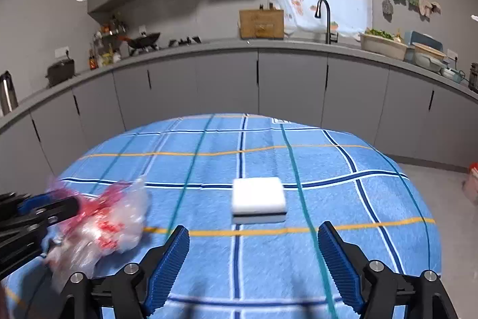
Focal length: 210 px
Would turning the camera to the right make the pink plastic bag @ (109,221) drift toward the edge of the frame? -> Yes.
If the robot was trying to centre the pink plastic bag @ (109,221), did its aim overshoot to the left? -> No.
